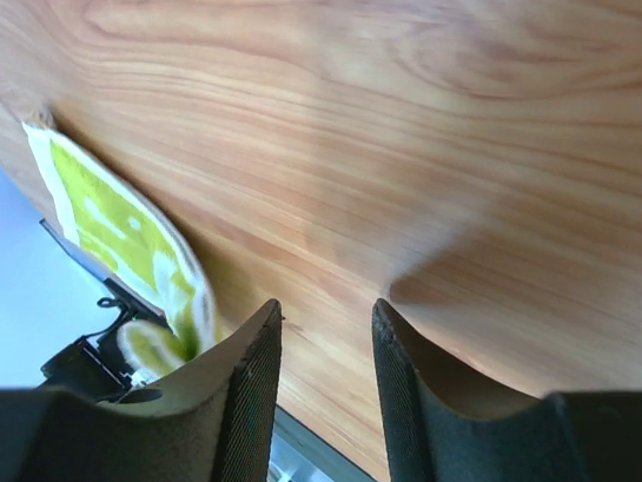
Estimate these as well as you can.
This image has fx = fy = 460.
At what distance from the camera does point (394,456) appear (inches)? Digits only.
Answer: 4
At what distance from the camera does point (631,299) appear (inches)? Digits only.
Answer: 3
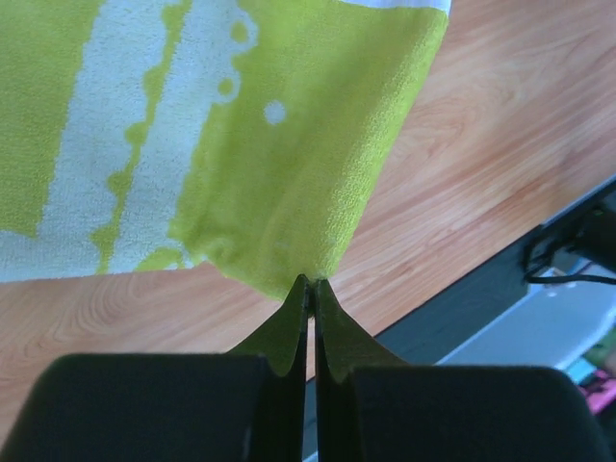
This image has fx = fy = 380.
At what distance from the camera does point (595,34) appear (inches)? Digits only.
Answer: 11
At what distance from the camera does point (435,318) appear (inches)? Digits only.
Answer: 15
